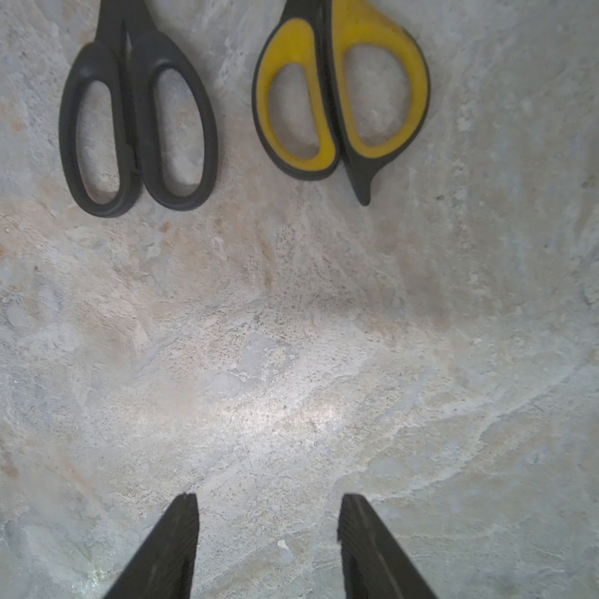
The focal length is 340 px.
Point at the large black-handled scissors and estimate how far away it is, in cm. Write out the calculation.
Location: (101, 63)
Opposite edges: (60, 112), (209, 99)
Size in pixels = √((209 − 60)² + (112 − 99)²) = 150 px
Actual size ≈ 6.8 cm
Distance = focal length × actual size / size in pixels = 340 × 6.8 / 150 = 15.4 cm
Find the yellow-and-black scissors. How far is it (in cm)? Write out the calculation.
Location: (320, 28)
Opposite edges: (261, 54), (417, 132)
Size in pixels = √((417 − 261)² + (132 − 54)²) = 174 px
Actual size ≈ 6.8 cm
Distance = focal length × actual size / size in pixels = 340 × 6.8 / 174 = 13.3 cm
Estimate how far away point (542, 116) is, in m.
0.133
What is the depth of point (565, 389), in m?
0.153
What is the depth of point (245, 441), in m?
0.180
